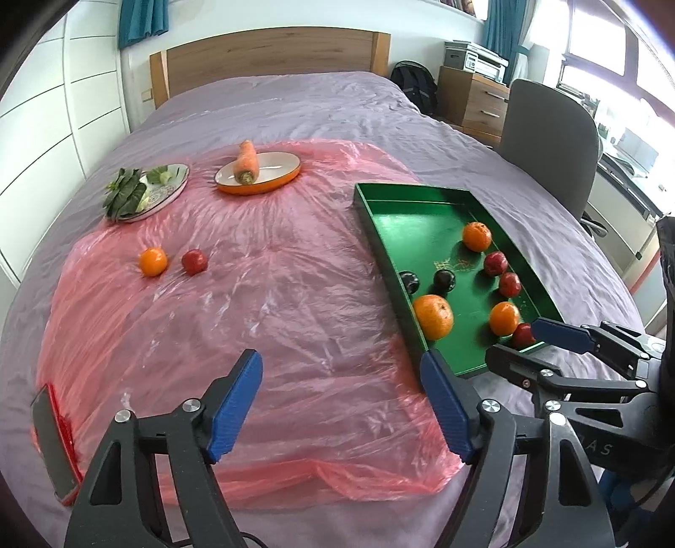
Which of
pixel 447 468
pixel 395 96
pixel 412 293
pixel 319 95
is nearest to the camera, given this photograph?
pixel 447 468

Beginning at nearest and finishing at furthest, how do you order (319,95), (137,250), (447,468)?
(447,468), (137,250), (319,95)

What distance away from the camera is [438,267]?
0.309 m

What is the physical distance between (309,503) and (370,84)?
1582 millimetres

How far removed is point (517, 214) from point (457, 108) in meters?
1.452

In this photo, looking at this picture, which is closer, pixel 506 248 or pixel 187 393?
pixel 187 393

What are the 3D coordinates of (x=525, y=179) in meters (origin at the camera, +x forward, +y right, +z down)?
(0.561, 0.544, -0.306)

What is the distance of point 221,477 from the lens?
0.481 ft

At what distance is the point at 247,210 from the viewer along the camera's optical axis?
1.198ft

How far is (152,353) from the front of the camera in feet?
0.681

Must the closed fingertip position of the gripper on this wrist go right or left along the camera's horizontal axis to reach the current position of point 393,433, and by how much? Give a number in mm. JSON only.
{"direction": "right", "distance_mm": 45}

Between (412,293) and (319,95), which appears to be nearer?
(412,293)

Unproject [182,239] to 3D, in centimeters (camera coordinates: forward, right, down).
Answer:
(32.1, -22.5, -6.5)

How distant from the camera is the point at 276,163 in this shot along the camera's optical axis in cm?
47.0

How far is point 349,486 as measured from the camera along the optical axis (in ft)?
0.495

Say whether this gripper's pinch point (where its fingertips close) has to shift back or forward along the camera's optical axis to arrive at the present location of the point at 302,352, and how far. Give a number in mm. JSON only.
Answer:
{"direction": "forward", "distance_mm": 94}

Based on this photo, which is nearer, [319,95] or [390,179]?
[390,179]

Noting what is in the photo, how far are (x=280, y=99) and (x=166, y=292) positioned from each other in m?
1.042

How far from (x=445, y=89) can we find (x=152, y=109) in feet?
6.678

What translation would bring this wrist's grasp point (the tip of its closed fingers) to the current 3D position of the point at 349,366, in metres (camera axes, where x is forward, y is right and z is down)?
(0.088, 0.010, 0.036)

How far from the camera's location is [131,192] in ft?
1.108

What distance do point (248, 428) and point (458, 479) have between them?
180 millimetres

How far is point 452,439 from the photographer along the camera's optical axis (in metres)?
0.072

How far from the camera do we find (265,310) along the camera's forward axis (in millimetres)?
250

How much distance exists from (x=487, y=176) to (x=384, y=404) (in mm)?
603

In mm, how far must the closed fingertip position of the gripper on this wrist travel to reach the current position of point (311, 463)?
109

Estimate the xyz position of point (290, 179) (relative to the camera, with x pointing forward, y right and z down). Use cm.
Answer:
(42.3, -8.5, -18.4)
